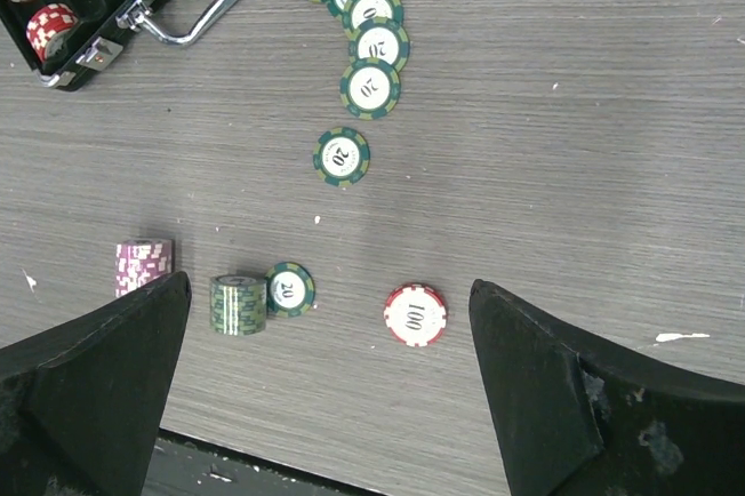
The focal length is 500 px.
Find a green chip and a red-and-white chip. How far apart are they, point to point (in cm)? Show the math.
Green chip: pixel (370, 79), depth ≈ 32.4 cm
Red-and-white chip: pixel (415, 313), depth ≈ 32.5 cm
Offset across the image ≈ 15.7 cm
Depth offset = 32.5 - 32.4 = 0.1 cm
Straight-line distance = sqrt(offset across the image^2 + depth offset^2) = sqrt(15.7^2 + 0.1^2) = 15.7 cm
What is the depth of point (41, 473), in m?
0.08
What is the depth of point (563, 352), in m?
0.09
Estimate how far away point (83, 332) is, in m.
0.10
